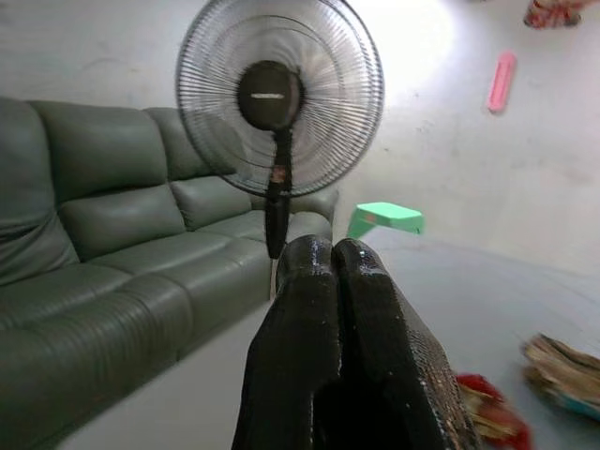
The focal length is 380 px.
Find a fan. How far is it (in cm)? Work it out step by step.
Position in the image: (279, 77)
Opposite edges: (202, 158), (371, 40)
Apparent size = sqrt((371 - 202)**2 + (158 - 40)**2) = 206 px
Actual size ~ 41.1 cm
Distance from the camera = focal length * actual size / apparent size = 380 * 41.1 / 206 = 75.8 cm
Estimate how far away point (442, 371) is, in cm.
6.1
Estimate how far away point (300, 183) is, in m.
0.848
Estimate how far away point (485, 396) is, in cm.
31.6
